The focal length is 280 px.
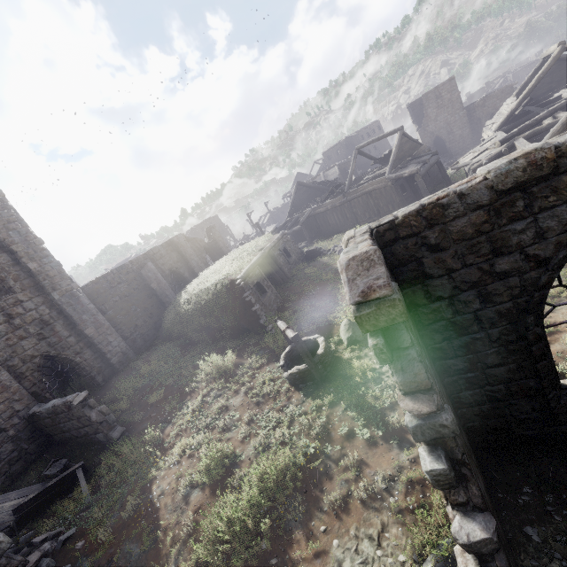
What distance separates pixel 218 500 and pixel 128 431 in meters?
5.86

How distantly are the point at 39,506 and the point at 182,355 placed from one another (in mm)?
6940

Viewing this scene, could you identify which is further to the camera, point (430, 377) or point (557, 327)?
point (557, 327)

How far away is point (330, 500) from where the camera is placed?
20.6ft

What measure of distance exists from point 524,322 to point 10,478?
54.2ft

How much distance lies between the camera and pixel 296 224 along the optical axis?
110 ft

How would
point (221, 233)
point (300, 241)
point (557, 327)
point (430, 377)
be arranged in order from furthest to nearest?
point (221, 233)
point (300, 241)
point (557, 327)
point (430, 377)

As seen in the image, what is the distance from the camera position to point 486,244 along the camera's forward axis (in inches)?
168

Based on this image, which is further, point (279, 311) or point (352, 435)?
point (279, 311)

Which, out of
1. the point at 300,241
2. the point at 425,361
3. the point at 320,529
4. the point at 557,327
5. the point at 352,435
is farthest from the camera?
the point at 300,241

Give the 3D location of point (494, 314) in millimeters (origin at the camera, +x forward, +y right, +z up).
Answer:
(4691, 3497, -506)

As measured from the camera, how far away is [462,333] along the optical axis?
16.3 ft

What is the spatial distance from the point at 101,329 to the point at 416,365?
1637 centimetres

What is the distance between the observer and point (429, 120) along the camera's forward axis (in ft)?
132

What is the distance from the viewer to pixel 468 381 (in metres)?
5.34

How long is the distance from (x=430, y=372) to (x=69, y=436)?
528 inches

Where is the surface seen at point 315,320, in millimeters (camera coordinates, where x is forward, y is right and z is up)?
(13297, 1517, -1724)

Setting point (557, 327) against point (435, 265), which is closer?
point (435, 265)

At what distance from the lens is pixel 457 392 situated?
5504mm

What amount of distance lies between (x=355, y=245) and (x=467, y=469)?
3.21 m

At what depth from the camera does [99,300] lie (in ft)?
52.3

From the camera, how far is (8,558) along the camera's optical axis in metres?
6.22

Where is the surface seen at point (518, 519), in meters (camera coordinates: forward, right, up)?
(4.74, 3.93, -3.95)
